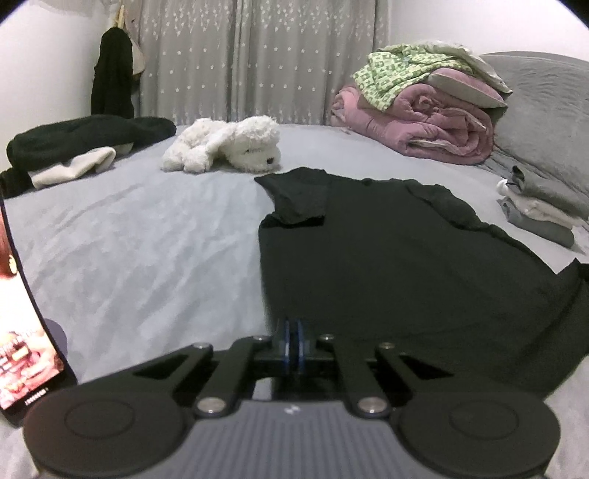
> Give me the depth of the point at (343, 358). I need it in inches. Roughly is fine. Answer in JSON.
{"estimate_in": 3}
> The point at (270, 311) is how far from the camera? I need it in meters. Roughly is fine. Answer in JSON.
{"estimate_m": 0.21}
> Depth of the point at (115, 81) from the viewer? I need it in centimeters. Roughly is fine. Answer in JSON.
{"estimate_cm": 157}
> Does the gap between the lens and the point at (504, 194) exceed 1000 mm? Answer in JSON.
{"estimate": false}
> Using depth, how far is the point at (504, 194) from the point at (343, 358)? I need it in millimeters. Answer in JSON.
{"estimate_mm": 681}
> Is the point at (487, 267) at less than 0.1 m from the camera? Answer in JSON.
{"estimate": false}
